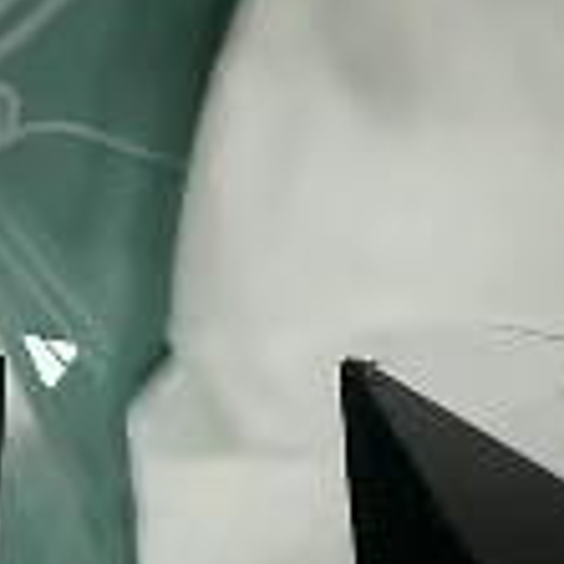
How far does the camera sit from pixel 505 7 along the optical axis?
9.41 inches

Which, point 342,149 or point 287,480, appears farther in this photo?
point 287,480

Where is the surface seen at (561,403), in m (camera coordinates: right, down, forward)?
(0.084, 0.037, 0.381)

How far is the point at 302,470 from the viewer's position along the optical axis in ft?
0.982

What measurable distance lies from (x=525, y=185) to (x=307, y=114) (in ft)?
0.275

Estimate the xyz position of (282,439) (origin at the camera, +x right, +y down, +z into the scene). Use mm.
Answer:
(0, 36, 283)

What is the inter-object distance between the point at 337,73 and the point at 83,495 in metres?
0.098

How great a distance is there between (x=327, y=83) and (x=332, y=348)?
74 millimetres

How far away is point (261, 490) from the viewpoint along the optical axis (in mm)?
293

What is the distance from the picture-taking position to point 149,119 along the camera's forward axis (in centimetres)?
19.2

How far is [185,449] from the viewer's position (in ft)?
0.854

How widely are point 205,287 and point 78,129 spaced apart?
56 millimetres

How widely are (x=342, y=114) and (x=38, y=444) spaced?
0.083 m

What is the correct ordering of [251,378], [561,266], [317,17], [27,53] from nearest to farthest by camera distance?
1. [27,53]
2. [317,17]
3. [251,378]
4. [561,266]

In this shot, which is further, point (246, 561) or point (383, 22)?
point (246, 561)

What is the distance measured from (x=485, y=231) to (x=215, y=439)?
0.080m

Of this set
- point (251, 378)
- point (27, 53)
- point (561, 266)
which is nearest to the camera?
point (27, 53)

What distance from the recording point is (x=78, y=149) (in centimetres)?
18.6

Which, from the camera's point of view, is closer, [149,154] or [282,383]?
[149,154]

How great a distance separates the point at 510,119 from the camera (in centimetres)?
26.5

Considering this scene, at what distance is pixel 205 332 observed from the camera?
0.787 feet

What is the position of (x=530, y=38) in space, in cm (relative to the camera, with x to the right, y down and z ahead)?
(5.1, -5.0, 25.2)

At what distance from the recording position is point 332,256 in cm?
25.3
